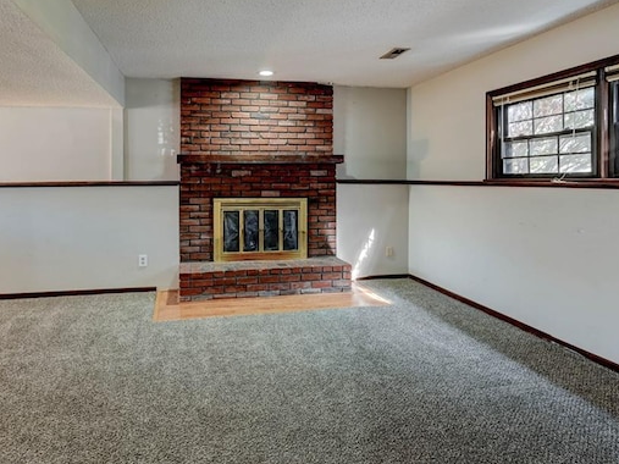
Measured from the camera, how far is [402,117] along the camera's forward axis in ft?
18.0

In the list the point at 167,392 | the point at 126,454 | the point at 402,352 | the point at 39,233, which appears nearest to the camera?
the point at 126,454

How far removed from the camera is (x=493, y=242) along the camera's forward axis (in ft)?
13.2

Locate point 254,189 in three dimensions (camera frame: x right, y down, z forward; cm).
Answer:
(-59, -45, 508)

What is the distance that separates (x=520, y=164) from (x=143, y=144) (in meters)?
3.55

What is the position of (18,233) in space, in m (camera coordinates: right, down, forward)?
(-2.76, 0.02, 4.50)

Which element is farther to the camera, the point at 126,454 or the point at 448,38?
the point at 448,38

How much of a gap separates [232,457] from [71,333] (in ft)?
6.87

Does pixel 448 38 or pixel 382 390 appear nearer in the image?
pixel 382 390

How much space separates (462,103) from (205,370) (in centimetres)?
331

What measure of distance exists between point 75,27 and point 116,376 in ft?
6.98

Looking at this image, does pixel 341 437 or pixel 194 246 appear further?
pixel 194 246

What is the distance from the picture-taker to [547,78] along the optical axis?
3396mm

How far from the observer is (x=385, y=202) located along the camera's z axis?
17.9 ft

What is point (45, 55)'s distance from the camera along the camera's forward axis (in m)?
2.87

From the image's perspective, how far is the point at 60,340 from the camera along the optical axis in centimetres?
335

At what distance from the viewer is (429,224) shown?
5100mm

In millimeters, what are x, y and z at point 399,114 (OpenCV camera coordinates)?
(1038, -1357, 5479)

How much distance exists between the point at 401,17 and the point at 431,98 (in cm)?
203

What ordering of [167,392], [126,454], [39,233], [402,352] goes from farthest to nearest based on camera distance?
[39,233], [402,352], [167,392], [126,454]

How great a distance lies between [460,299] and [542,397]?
1984mm

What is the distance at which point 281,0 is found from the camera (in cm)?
279

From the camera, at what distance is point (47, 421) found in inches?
87.4
